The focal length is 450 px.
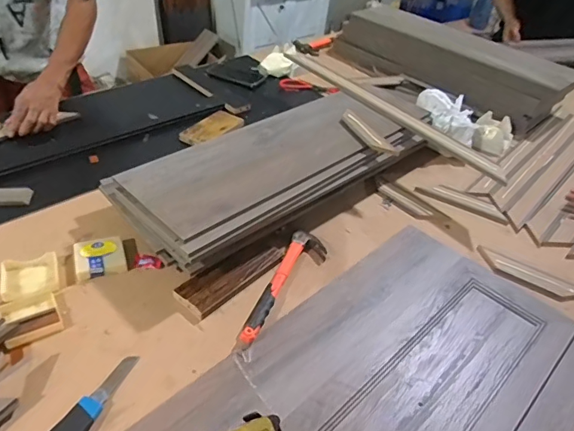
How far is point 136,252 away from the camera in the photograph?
2.418ft

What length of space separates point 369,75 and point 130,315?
1089mm

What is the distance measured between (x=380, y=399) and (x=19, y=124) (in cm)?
85.5

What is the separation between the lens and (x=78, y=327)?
0.62 m

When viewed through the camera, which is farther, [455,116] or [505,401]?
[455,116]

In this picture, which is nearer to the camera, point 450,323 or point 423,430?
point 423,430

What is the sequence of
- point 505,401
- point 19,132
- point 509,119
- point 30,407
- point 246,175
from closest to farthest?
1. point 30,407
2. point 505,401
3. point 246,175
4. point 19,132
5. point 509,119

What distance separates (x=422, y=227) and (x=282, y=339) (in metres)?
0.40

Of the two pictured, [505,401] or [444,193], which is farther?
[444,193]

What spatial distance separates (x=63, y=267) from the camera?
2.276 feet

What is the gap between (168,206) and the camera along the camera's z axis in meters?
0.68

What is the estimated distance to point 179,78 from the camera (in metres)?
1.23

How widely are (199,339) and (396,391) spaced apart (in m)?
0.27

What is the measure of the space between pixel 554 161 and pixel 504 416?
0.80 meters

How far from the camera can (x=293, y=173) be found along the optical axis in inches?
30.97

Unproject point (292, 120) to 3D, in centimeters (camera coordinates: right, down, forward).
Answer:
(1.0, -18.8, 89.5)

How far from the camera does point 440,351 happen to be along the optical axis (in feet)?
2.09

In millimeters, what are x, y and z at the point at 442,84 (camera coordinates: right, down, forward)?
(447, -377, 1311)

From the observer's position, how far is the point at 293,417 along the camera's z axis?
53.4 centimetres

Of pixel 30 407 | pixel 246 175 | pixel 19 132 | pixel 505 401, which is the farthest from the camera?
pixel 19 132

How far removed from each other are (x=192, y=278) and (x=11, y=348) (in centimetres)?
25.0

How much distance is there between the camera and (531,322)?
27.29 inches

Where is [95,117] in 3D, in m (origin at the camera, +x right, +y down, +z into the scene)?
(-0.442, -0.226, 1.035)
